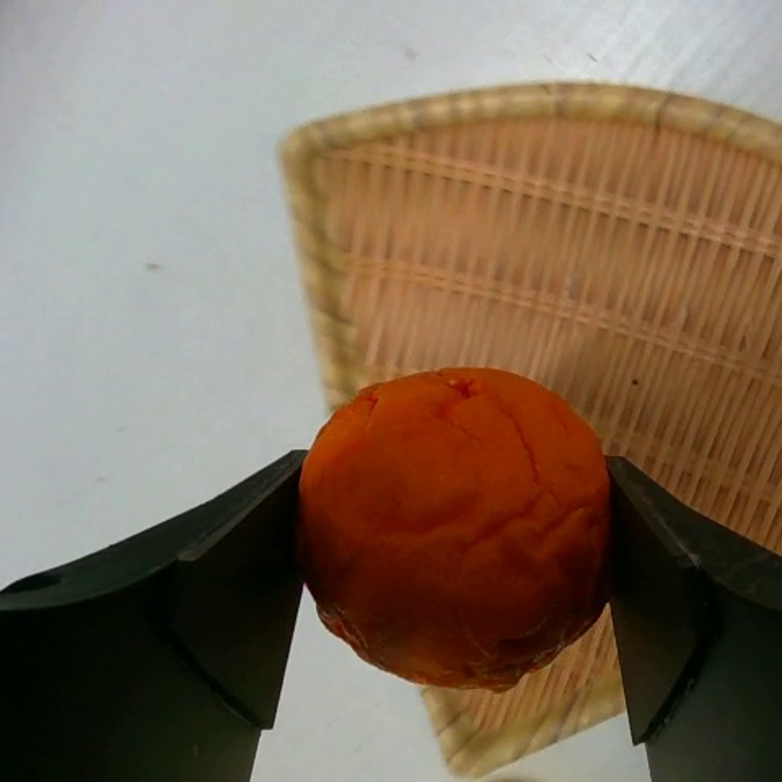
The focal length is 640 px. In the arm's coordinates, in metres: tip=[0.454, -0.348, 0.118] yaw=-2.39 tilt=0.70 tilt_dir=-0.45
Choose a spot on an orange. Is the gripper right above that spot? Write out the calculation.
Orange: at (453, 528)
Spot straight below the gripper: (456, 469)
Offset right in the image ≈ 0.013 m
Offset up in the image ≈ 0.003 m
Image right, in the arm's axes = (cos(yaw), sin(yaw)) = (cos(-2.39), sin(-2.39)) = (-0.731, -0.683)
Image up, in the arm's axes = (-sin(yaw), cos(yaw)) = (0.683, -0.731)
Move = offset right × image right + offset up × image up = 0.013 × (-0.731, -0.683) + 0.003 × (0.683, -0.731) = (-0.007, -0.011) m
New position = tip + move = (0.454, -0.348) + (-0.007, -0.011) = (0.447, -0.359) m
Distance to move = √((-0.007)² + (-0.011)²) = 0.013 m
Lined up (within 0.02 m)? 0.013 < 0.02, so yes
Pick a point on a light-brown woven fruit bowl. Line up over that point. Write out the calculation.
Light-brown woven fruit bowl: at (773, 329)
Spot straight below the gripper: (456, 469)
Offset right in the image ≈ 0.075 m
Offset up in the image ≈ 0.024 m
Image right, in the arm's axes = (cos(yaw), sin(yaw)) = (cos(-2.39), sin(-2.39)) = (-0.731, -0.683)
Image up, in the arm's axes = (-sin(yaw), cos(yaw)) = (0.683, -0.731)
Move = offset right × image right + offset up × image up = 0.075 × (-0.731, -0.683) + 0.024 × (0.683, -0.731) = (-0.038, -0.069) m
New position = tip + move = (0.454, -0.348) + (-0.038, -0.069) = (0.416, -0.417) m
Distance to move = √((-0.038)² + (-0.069)²) = 0.079 m
Lined up before the move (within 0.02 m)? 0.079 ≥ 0.02, so no
